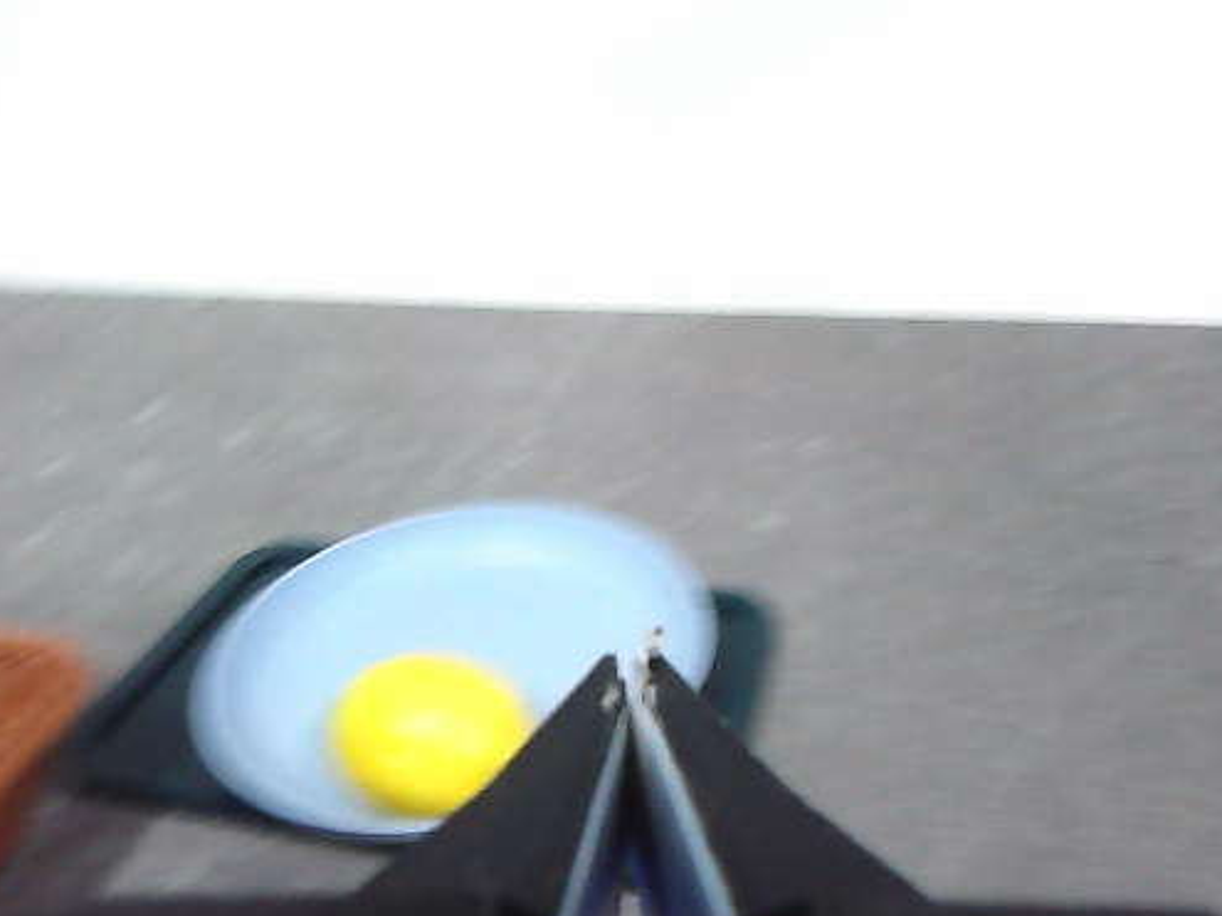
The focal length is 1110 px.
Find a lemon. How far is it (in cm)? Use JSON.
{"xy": [423, 732], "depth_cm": 37.3}
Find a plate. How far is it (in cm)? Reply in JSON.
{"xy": [490, 598], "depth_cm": 50.2}
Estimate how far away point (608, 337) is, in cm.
77.1
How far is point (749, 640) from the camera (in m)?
0.478
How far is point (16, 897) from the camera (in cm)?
38.8
